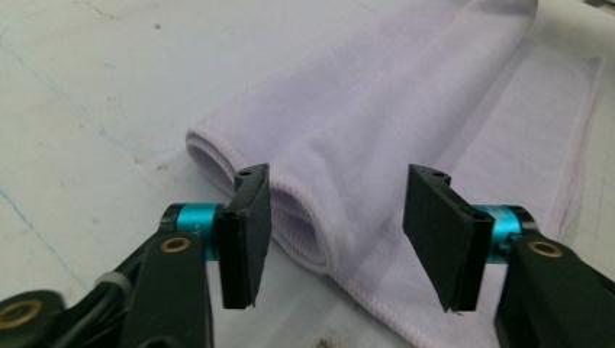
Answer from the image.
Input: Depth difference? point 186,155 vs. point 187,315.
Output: 0.128 m
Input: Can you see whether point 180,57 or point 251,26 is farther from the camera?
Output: point 251,26
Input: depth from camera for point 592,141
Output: 0.258 m
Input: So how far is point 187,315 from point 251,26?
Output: 0.271 m
